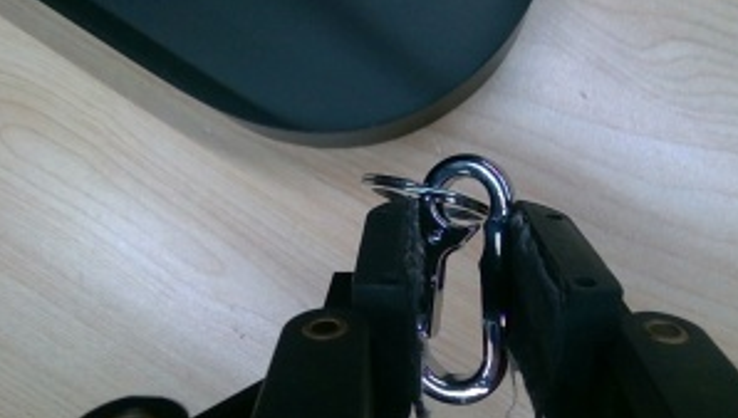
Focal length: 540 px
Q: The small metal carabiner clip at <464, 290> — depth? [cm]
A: 19.3 cm
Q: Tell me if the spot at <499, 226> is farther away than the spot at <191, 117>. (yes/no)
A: no
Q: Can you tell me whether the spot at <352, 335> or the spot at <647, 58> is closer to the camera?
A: the spot at <352, 335>
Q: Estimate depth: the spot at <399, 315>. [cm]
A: 7.7 cm
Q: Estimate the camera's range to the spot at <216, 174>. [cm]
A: 20.9 cm
